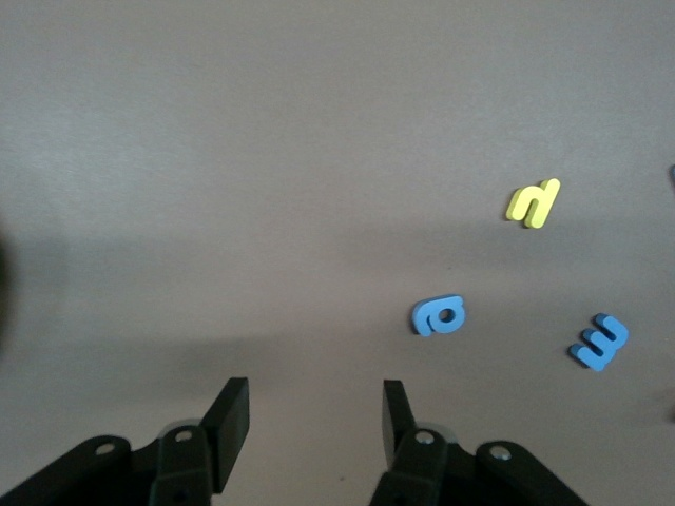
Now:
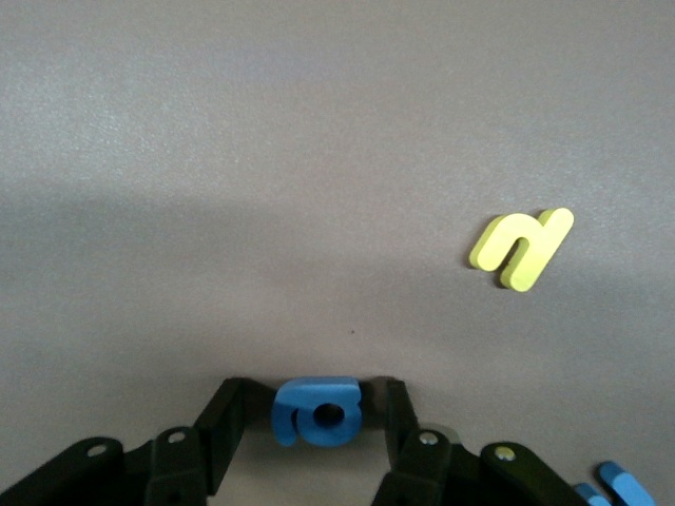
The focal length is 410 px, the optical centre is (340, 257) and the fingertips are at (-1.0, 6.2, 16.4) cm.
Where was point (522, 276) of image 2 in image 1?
[537, 220]
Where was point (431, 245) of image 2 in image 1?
[484, 211]
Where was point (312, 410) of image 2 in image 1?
[437, 314]
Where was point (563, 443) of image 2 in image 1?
[573, 309]
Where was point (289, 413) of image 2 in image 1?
[425, 318]
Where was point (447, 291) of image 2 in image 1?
[497, 235]
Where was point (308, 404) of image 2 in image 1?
[434, 311]
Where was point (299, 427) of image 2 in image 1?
[431, 325]
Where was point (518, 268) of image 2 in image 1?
[534, 216]
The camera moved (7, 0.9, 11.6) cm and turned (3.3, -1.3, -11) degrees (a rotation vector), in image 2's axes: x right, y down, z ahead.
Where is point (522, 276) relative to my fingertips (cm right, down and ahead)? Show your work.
In image 1: (537, 220)
Lens distortion: small
Without the rotation = (537, 220) rotated by (-3.3, 1.3, 11) degrees = (550, 283)
Shift in x = 550 - 522 = 28 px
Pixels from centre = 550 - 340 = 210 px
Depth = (focal length * move right - pixels from centre * move ahead) / shift = (410 * 7 - 210 * 11.6) / 28 = (2870 - 2436) / 28 = 434 / 28 = 15.5 cm
Right of the camera = (x - centre x) * depth / focal length = (522 - 340) * 15.5 / 410 = 6.9 cm
Down from the camera = (y - centre y) * depth / focal length = (276 - 257) * 15.5 / 410 = 0.7 cm
Offset = (right, down, depth) - fingertips = (6.9, 0.7, 15.5) - (-1.0, 6.2, 16.4) = (7.9, -5.5, -0.9) cm
Between the fingers? no
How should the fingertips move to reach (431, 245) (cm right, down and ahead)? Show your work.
In image 1: (484, 211)
Lens distortion: small
Without the rotation = (484, 211) rotated by (-3.3, 1.3, 11) degrees = (498, 264)
Shift in x = 498 - 431 = 67 px
Pixels from centre = 498 - 340 = 158 px
Depth = (focal length * move right - pixels from centre * move ahead) / shift = (410 * 7 - 158 * 11.6) / 67 = (2870 - 1832.8) / 67 = 1037.2 / 67 = 15.5 cm
Right of the camera = (x - centre x) * depth / focal length = (431 - 340) * 15.5 / 410 = 3.4 cm
Down from the camera = (y - centre y) * depth / focal length = (245 - 257) * 15.5 / 410 = -0.5 cm
Offset = (right, down, depth) - fingertips = (3.4, -0.5, 15.5) - (-1.0, 6.2, 16.4) = (4.4, -6.7, -0.9) cm
Between the fingers? no
